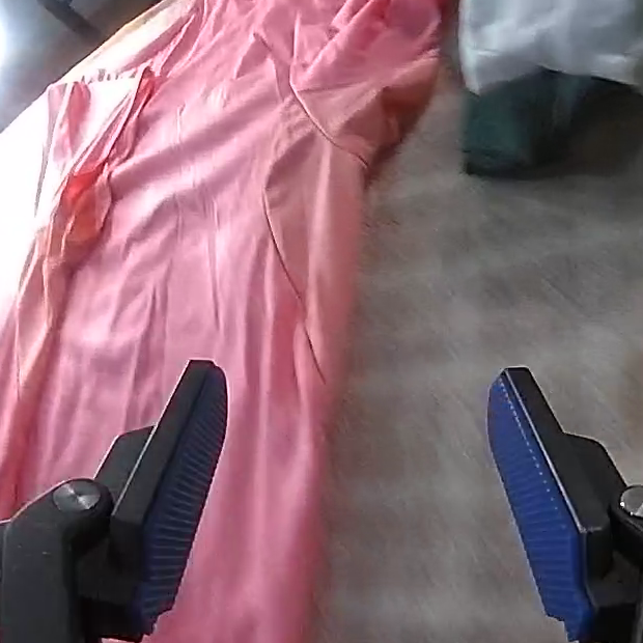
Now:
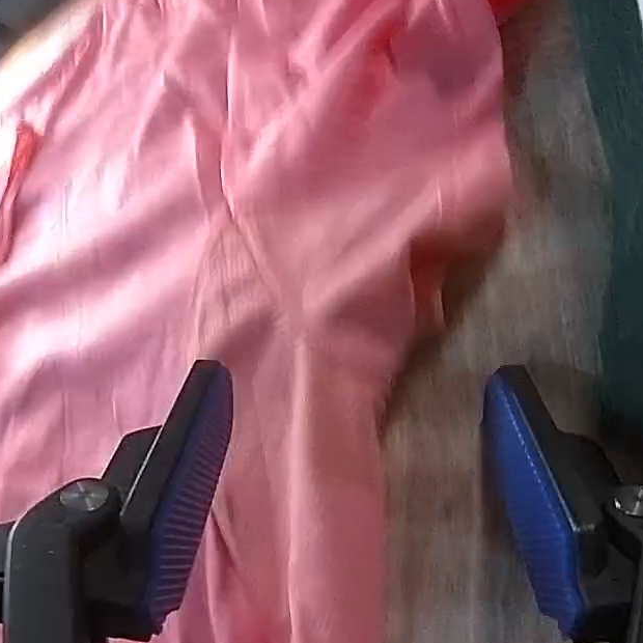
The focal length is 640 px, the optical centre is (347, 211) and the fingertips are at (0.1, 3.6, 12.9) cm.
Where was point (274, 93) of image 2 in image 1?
[321, 41]
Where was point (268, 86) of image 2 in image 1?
[317, 38]
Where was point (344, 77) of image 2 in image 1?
[358, 28]
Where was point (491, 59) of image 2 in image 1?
[432, 20]
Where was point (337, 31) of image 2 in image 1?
[356, 6]
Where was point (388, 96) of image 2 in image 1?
[380, 37]
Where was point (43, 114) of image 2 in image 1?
[158, 64]
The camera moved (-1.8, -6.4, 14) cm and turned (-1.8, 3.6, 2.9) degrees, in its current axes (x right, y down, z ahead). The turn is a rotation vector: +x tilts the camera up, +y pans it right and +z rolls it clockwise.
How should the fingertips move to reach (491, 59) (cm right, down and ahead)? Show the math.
In image 1: (432, 20)
Lens distortion: small
Corrected for the turn = (432, 20) rotated by (1.8, -3.6, -2.9) degrees = (382, -4)
Shift in x = 382 − 491 = -109 px
Pixels from centre = 382 − 347 = 35 px
Depth = (focal length × move right − pixels from centre × move ahead) ÷ shift = (640 × (-1.8) − 35 × 14) ÷ (-109) = (-1152 − 490) ÷ (-109) = -1642 ÷ (-109) = 15.1 cm
Right of the camera ≈ 3.5 cm
Down from the camera ≈ -3.7 cm
From the fingertips = (right, down, depth) − fingertips = (3.5, -3.7, 15.1) − (0.1, 3.6, 12.9) = (3.4, -7.3, 2.2) cm
If I closed now, would that point be between the fingertips? no
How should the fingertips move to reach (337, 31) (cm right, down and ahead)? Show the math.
In image 1: (356, 6)
Lens distortion: too large to triangulate
Depth ≈ 17.5 cm
Right of the camera = (x − centre x) × depth ÷ focal length = (337 − 347) × 17.5 ÷ 640 = -0.3 cm
Down from the camera = (y − centre y) × depth ÷ focal length = (31 − 211) × 17.5 ÷ 640 = -4.9 cm
From the fingertips = (right, down, depth) − fingertips = (-0.3, -4.9, 17.5) − (0.1, 3.6, 12.9) = (-0.4, -8.5, 4.6) cm
If I closed now, would that point be between the fingertips? no
